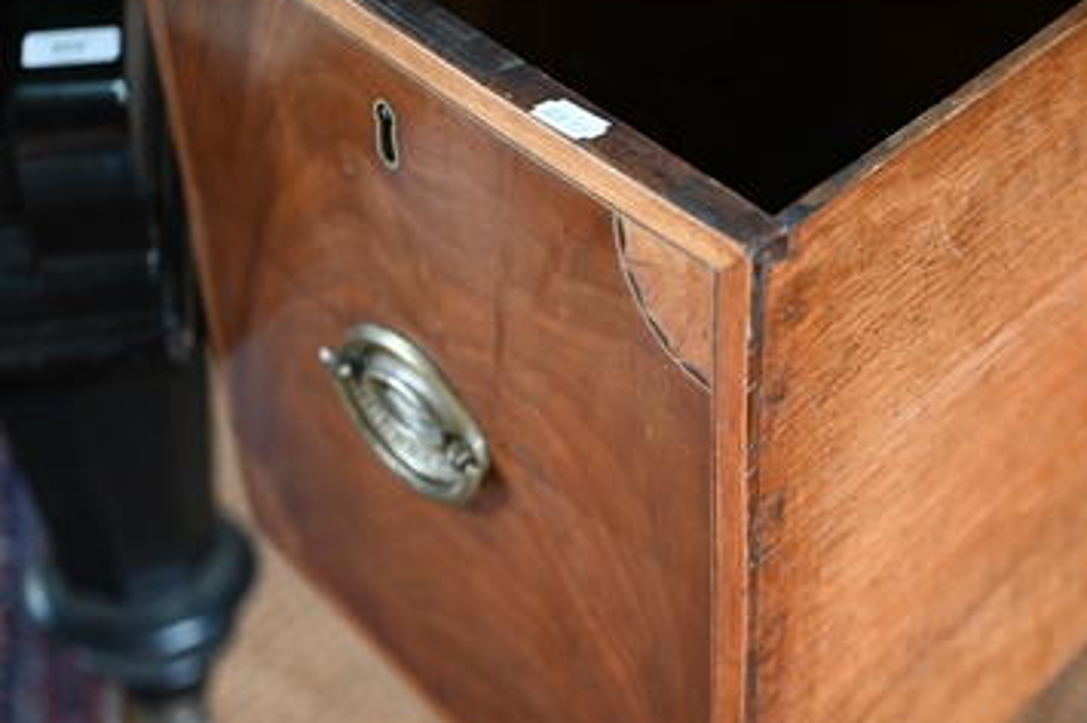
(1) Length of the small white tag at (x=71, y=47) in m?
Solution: 0.04
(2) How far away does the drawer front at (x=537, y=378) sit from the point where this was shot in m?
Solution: 1.29
